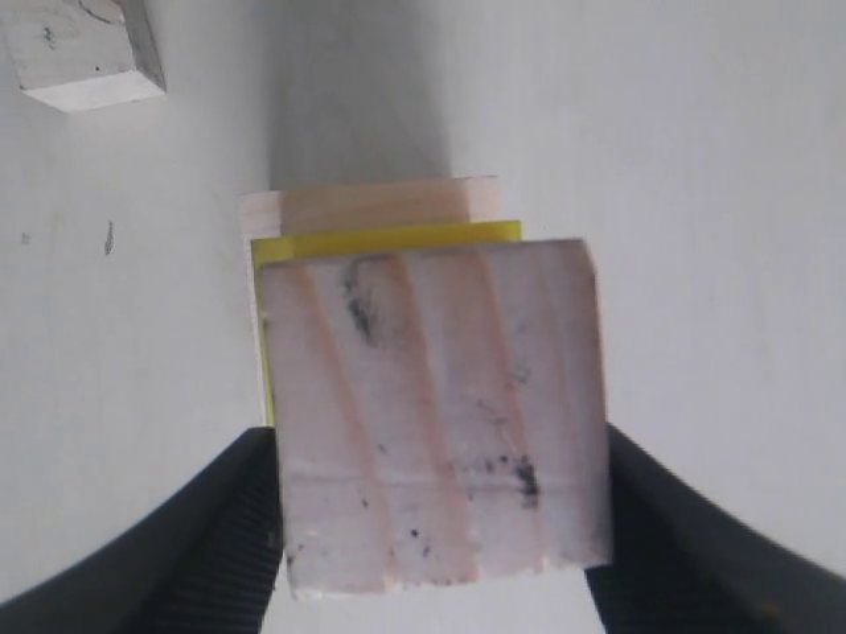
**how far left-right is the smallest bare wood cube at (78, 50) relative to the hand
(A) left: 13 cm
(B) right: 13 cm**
(A) left: 13 cm

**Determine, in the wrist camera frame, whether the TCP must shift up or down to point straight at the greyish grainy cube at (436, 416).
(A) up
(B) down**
(A) up

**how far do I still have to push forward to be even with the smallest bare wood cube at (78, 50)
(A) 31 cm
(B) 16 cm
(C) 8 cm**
(B) 16 cm

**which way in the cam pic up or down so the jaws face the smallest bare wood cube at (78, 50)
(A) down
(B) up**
(B) up

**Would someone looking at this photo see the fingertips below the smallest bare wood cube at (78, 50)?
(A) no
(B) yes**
(B) yes

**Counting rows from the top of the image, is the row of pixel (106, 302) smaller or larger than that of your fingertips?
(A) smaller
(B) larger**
(A) smaller

